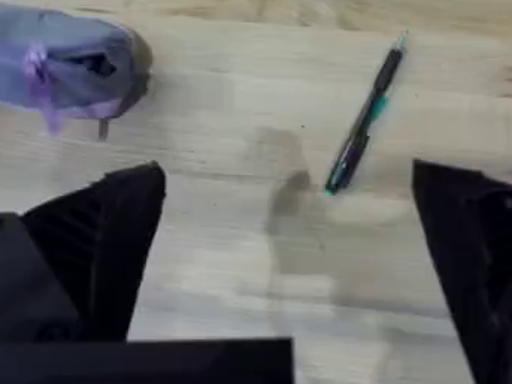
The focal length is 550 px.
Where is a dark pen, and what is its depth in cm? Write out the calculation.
Location: (356, 144)
Edges: (332, 193), (407, 38)
Span in pixels = sqrt((407 - 332)^2 + (193 - 38)^2) = 172 px
Actual span: about 14.3 cm
Distance from the camera = focal length * actual span / span in pixels = 550 * 14.3 / 172 = 45.7 cm
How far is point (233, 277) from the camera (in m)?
0.44
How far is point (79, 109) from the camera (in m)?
0.44
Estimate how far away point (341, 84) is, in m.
0.46
